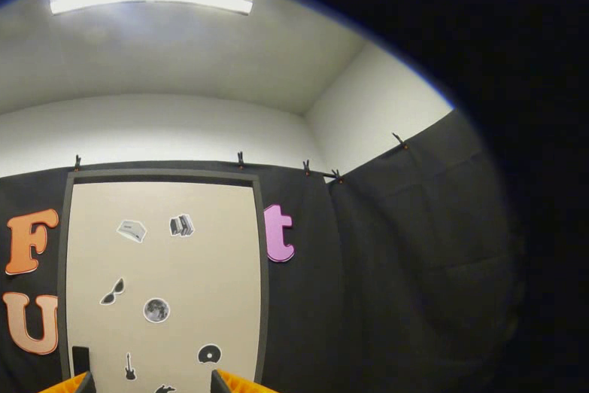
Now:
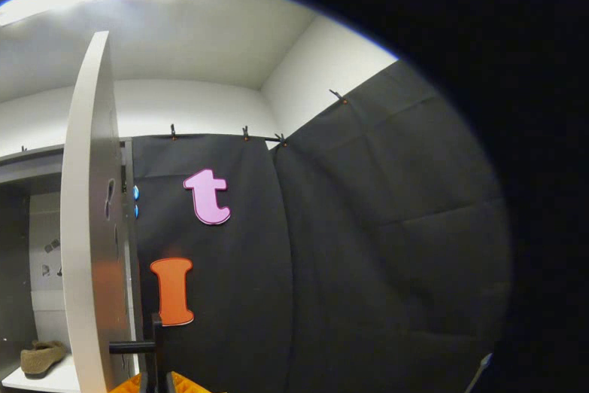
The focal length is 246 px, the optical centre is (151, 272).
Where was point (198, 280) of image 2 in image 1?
hidden
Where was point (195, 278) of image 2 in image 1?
hidden
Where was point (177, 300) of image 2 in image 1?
hidden
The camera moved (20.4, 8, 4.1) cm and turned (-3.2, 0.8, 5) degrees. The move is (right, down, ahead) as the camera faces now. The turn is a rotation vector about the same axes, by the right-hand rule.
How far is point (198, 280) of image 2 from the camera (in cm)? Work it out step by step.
In image 1: hidden, so can't triangulate
Estimated depth ≈ 90.6 cm
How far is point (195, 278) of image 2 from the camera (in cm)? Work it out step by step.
In image 1: hidden, so can't triangulate
Estimated depth ≈ 90.8 cm
